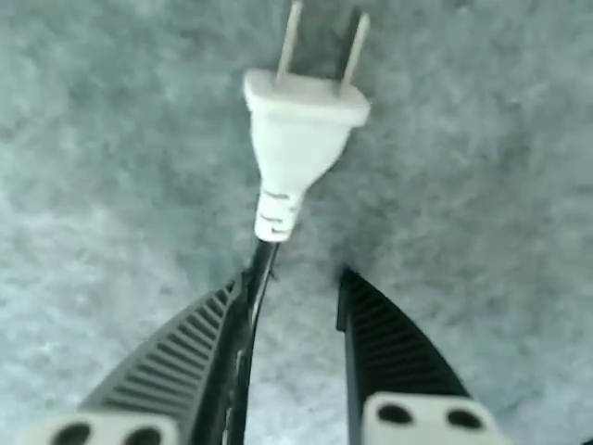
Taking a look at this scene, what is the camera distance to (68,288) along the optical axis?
5.00 inches

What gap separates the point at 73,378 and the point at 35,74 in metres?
0.111

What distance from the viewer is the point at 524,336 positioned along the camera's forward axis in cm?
17.3

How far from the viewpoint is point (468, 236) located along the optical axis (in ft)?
0.434

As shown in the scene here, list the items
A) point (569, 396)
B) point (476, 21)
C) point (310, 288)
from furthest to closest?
1. point (569, 396)
2. point (310, 288)
3. point (476, 21)

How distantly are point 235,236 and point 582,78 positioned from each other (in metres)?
0.099

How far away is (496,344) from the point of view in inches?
6.84

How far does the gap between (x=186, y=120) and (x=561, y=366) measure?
199 millimetres

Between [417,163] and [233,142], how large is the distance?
0.161 ft

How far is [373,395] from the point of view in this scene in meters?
0.082

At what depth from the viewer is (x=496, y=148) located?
11.4 centimetres

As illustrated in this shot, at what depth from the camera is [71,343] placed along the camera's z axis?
0.465 ft

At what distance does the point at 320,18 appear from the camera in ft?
0.294

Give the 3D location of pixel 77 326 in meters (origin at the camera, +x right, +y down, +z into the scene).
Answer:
(-0.068, 0.035, 0.137)

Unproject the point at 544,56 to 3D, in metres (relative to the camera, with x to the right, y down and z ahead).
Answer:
(0.061, -0.039, 0.100)

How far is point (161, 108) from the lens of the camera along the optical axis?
0.099 meters

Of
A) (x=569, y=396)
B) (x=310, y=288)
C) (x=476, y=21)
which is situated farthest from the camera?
(x=569, y=396)

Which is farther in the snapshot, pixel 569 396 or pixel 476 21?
pixel 569 396

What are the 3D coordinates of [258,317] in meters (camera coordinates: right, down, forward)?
(-0.010, 0.033, 0.140)

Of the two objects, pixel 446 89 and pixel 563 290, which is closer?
pixel 446 89

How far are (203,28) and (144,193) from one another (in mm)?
45

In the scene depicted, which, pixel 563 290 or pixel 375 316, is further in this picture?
pixel 563 290

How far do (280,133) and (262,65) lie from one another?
16 mm
